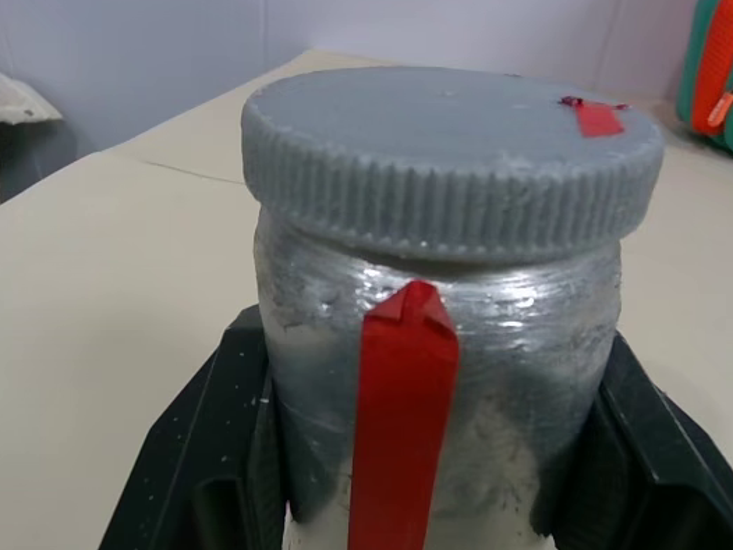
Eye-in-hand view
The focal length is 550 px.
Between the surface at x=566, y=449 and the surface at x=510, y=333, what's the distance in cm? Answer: Close to 2 cm.
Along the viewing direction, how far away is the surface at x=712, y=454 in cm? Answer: Roughly 6 cm.
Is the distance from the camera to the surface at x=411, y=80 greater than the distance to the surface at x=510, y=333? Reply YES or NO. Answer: YES.
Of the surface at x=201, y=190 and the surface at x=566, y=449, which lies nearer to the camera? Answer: The surface at x=566, y=449, it seems.
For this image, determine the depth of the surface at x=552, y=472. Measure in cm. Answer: I'd say 7 cm.
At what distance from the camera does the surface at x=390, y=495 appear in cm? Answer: 6 cm.
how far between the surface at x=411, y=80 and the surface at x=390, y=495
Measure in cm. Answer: Around 6 cm.
